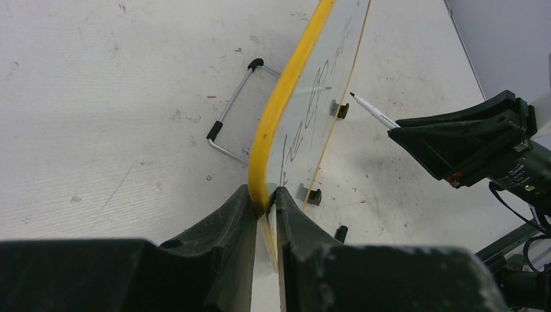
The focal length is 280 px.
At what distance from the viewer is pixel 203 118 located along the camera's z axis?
0.361 m

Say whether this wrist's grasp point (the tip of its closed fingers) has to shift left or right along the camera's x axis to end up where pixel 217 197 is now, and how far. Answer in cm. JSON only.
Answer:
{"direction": "left", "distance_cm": 6.3}

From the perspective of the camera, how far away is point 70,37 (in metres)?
0.316

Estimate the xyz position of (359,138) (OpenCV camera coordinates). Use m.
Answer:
(0.145, -0.036, 0.477)

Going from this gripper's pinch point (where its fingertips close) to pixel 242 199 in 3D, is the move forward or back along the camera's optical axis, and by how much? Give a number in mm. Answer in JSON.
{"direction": "back", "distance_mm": 33}

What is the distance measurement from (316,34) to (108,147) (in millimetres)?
274

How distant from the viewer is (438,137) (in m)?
0.312

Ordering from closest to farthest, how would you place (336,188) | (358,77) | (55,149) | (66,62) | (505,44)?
(55,149) < (66,62) < (336,188) < (358,77) < (505,44)

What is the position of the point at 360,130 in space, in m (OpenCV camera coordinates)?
(0.149, -0.050, 0.483)

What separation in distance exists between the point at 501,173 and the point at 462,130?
60 mm

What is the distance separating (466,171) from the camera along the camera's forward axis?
31.1 centimetres

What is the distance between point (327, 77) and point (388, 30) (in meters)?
0.508

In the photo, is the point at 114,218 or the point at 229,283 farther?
the point at 114,218

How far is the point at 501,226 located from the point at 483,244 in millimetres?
90

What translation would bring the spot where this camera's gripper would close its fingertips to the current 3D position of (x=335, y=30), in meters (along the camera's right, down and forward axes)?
(0.042, -0.093, 0.016)

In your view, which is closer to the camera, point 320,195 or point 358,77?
point 320,195

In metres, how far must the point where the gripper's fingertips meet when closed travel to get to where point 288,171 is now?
0.020

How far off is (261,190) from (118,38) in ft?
1.099

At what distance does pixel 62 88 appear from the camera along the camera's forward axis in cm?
29.9

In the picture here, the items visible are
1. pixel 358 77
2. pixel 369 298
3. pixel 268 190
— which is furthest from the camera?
pixel 358 77

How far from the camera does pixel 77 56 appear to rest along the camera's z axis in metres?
0.314

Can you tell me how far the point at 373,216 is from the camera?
44.5 centimetres

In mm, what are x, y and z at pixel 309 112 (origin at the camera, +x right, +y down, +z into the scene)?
(21, -28, 166)

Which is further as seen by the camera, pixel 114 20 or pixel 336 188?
pixel 336 188

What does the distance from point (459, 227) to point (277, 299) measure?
0.401 meters

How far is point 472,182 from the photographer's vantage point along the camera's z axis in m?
0.307

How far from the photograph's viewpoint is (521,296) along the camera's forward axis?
1.591 feet
